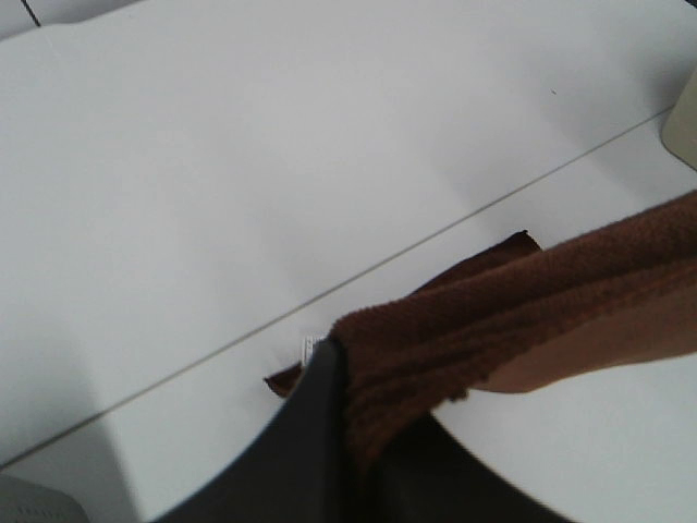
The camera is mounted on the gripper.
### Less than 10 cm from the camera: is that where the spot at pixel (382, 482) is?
yes

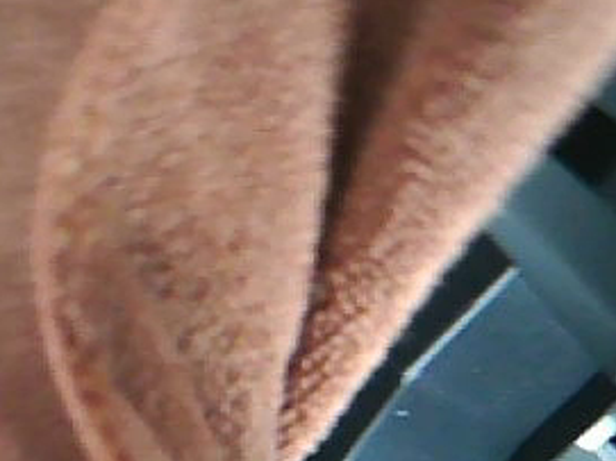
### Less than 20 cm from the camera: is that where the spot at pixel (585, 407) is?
no

